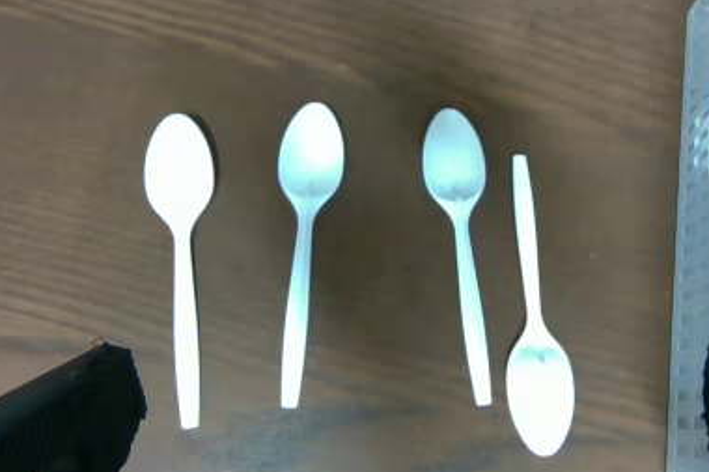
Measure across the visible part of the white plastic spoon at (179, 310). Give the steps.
Real span ≈ 16.7 cm
Endpoints: (179, 114), (179, 422)
Apparent span = 422 - 114 = 308 px
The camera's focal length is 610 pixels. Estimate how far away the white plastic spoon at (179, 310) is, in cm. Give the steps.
Depth = focal length · real span / apparent span = 610 · 16.7 / 308 = 33.1 cm
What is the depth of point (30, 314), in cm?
31.3
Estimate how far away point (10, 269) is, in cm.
31.9
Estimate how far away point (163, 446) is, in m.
0.298
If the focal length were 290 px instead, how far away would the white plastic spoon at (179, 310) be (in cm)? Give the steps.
Depth = focal length · real span / apparent span = 290 · 16.7 / 308 = 15.7 cm
